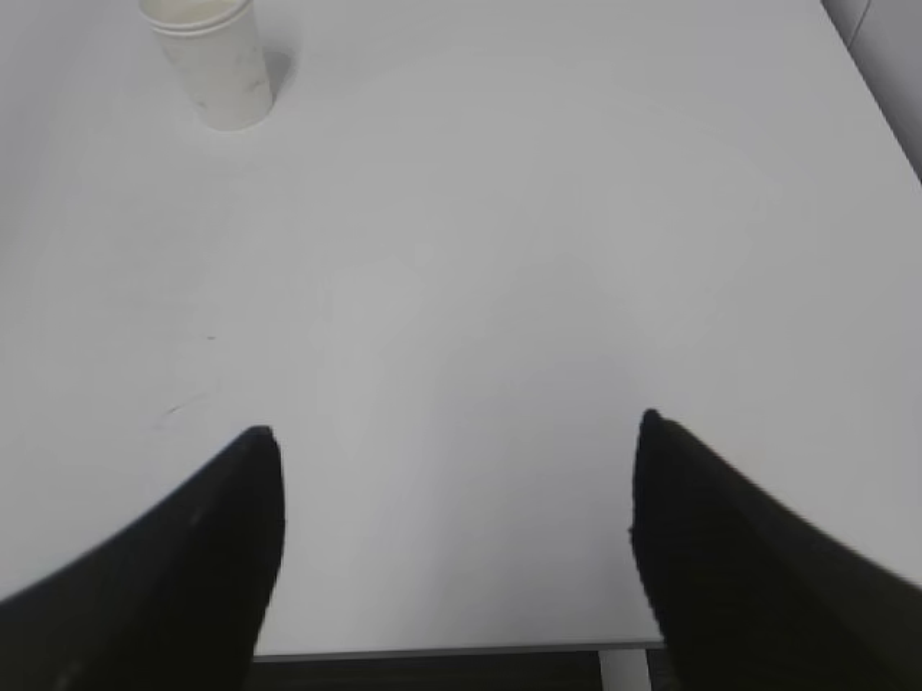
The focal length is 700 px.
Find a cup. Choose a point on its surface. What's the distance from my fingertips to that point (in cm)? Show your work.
Where the fingertips would meet: at (457, 467), depth ≈ 12.1 cm
Cup: at (209, 39), depth ≈ 43.8 cm
Forward = object depth − fingertip depth = 43.8 − 12.1 = 31.7 cm
Right of the fingertips ≈ -15.6 cm
Down from the fingertips ≈ -19.8 cm
Distance = √(forward² + right² + down²) = √(31.7² + (-15.6)² + (-19.8)²) = 40.5 cm
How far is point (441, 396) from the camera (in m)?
0.374
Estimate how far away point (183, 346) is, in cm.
39.8
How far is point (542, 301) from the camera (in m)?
0.407
